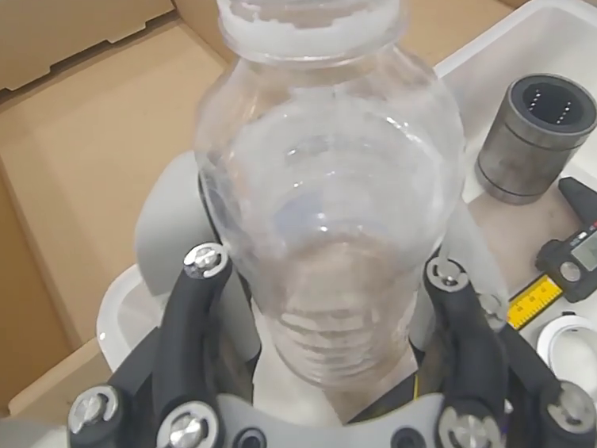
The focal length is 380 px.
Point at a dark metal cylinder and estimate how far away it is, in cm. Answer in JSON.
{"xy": [537, 137], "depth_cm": 20.5}
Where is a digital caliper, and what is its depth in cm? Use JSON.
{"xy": [596, 256], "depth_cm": 21.7}
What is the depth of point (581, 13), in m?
0.219
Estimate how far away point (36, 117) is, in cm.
31.7
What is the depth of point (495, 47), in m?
0.213
